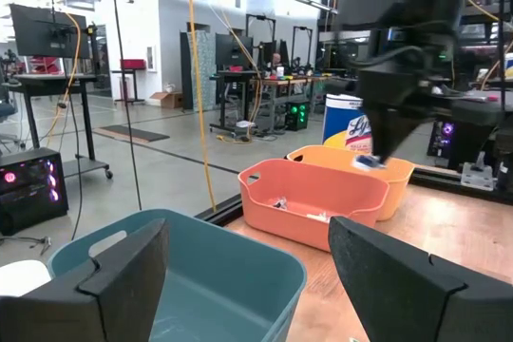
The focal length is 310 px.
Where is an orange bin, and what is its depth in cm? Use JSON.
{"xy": [320, 190], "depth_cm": 52.9}
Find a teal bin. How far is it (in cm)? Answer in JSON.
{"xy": [236, 279], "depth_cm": 31.2}
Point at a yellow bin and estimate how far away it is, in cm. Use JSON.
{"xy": [334, 158], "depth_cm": 61.1}
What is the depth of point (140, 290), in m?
0.08
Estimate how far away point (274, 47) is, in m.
3.97
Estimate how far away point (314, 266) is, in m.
0.39
